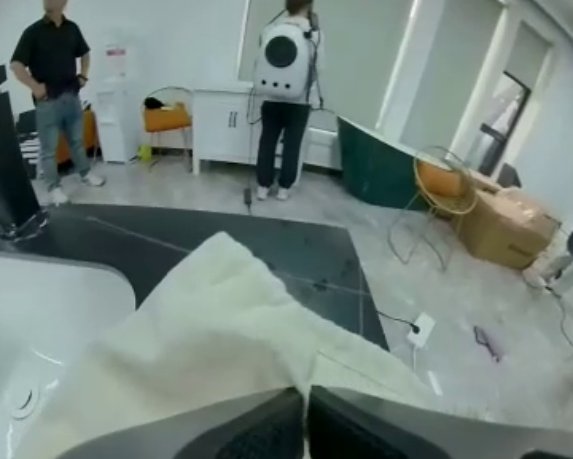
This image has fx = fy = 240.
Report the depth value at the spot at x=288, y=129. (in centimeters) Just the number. 173.8
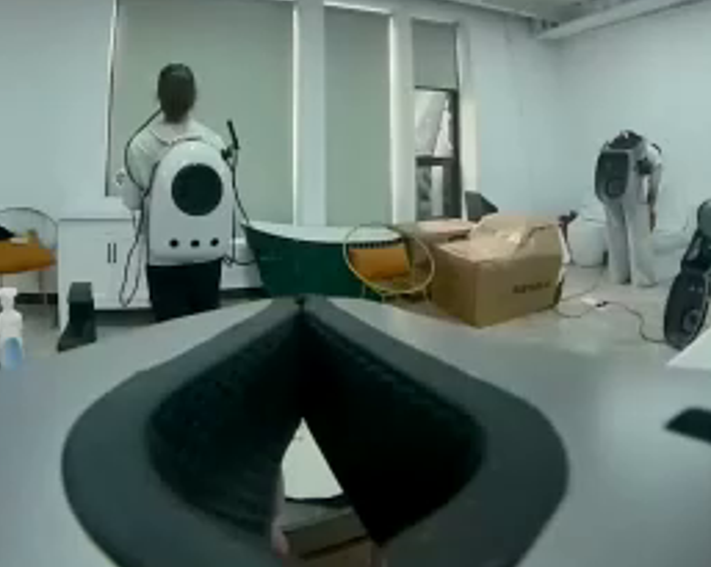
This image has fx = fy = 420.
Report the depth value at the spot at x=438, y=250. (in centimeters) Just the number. 318.8
